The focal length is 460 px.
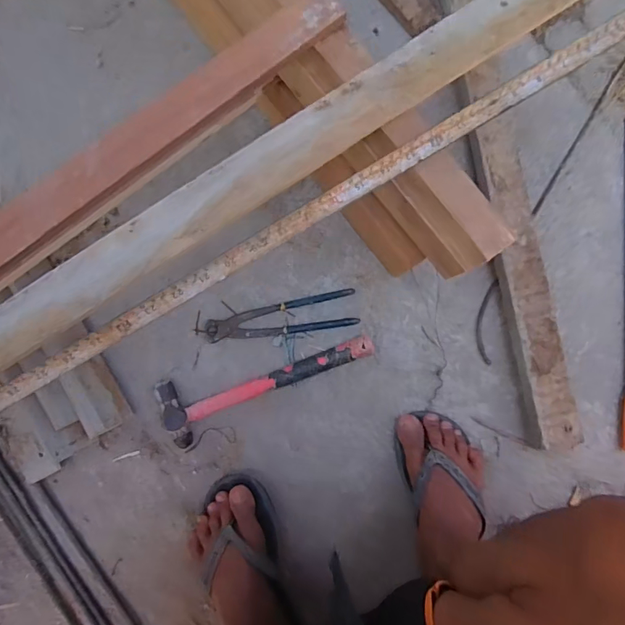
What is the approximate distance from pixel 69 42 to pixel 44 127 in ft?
0.455

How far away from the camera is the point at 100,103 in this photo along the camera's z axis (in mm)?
677

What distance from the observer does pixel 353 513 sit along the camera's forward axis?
636 millimetres

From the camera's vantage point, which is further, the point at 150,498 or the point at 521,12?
the point at 150,498

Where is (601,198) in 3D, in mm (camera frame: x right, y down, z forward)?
(419, -165, 698)

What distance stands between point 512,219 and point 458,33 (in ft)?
0.967

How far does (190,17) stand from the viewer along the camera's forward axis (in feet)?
2.155

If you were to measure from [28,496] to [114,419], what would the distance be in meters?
0.164

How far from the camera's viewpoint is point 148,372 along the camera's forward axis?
645 mm

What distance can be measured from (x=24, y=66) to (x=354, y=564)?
876mm

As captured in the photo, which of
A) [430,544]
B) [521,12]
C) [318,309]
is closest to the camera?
[521,12]

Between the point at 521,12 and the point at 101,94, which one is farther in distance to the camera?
the point at 101,94

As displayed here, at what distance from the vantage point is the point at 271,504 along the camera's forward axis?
0.622 m

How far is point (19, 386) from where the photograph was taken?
13.96 inches

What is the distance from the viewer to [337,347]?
0.655 metres

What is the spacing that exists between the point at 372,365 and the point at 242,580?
335mm

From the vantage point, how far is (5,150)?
0.656 meters

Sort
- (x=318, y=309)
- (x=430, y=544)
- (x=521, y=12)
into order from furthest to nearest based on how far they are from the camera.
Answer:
1. (x=318, y=309)
2. (x=430, y=544)
3. (x=521, y=12)

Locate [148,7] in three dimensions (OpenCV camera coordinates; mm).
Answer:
(-251, -463, 687)

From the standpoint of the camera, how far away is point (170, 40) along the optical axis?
2.250 ft

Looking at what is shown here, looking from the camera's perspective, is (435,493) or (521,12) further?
(435,493)

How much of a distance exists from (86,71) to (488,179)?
61.9 centimetres

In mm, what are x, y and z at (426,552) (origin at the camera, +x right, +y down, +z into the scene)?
(143, 306, 588)
